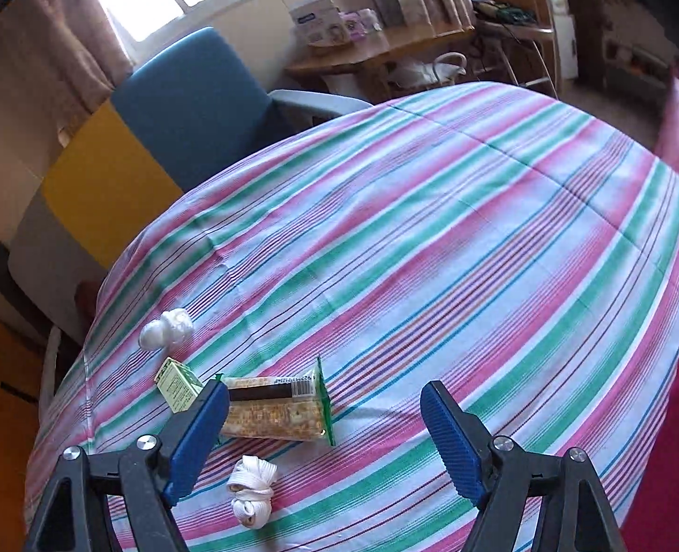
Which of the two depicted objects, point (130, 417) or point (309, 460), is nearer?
point (309, 460)

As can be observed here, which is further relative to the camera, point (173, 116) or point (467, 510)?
point (173, 116)

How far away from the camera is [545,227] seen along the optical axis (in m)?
0.20

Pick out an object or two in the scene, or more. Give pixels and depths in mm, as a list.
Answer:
- table (444, 239): 233 mm
- crumpled white ball (168, 328): 268 mm
- small green box (179, 384): 214 mm
- snack bar wrapper (278, 410): 175 mm

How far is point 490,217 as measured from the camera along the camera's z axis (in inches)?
8.96

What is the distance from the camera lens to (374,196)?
29.2cm

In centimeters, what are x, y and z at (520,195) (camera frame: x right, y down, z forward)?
(17.2, -8.1, 22.8)

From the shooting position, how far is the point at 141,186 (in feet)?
2.23

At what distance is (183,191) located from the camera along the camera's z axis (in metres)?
0.75

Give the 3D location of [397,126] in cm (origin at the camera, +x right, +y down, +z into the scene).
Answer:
(8.3, -21.1, 36.1)

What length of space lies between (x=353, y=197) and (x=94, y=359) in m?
0.49

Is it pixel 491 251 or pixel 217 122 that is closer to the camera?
pixel 491 251

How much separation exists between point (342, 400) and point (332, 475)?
0.180 feet

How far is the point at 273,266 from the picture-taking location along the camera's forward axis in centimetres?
29.1

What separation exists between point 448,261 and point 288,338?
146 mm

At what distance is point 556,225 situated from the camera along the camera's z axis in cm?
19.8

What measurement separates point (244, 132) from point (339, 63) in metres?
0.34

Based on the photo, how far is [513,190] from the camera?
0.23m
